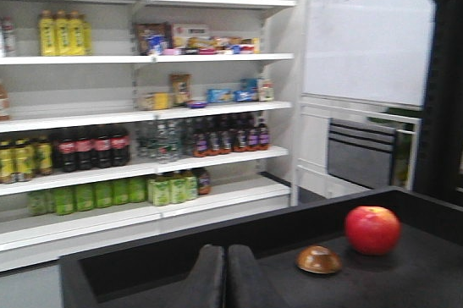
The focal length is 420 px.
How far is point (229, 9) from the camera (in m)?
2.640
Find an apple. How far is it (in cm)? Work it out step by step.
Pixel: (372, 227)
Edges: (372, 206), (372, 255)
Apparent span = 255 - 206 = 49 px
Real span: about 8.8 cm
Distance from the camera = focal length * real span / apparent span = 420 * 8.8 / 49 = 75.4 cm
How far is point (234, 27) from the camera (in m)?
2.711
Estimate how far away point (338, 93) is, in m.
2.071
